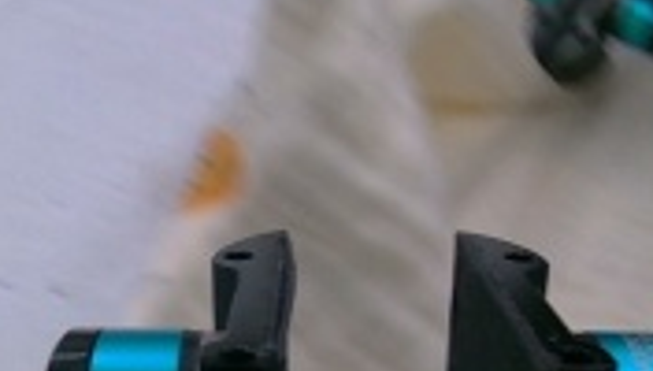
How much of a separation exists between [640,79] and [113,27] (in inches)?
7.08

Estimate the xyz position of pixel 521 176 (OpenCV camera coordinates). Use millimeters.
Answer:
(58, -2, 246)

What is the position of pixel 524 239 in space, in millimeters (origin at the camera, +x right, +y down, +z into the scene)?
(55, 15, 228)

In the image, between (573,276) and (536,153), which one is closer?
(573,276)

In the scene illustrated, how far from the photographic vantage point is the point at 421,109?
234 mm

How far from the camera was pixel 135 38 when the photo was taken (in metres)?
0.269

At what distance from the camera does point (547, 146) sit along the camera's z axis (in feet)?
0.840

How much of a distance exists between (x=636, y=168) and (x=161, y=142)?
0.476ft

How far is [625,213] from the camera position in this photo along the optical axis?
0.240 meters

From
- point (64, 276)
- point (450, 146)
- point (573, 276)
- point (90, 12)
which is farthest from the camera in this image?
point (90, 12)

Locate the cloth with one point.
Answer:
(343,98)

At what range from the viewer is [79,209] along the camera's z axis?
8.51 inches

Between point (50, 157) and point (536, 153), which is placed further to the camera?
point (536, 153)

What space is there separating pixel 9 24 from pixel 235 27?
7.4 centimetres

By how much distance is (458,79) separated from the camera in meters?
0.258

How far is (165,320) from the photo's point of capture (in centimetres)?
19.3

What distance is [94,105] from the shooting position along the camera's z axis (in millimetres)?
245
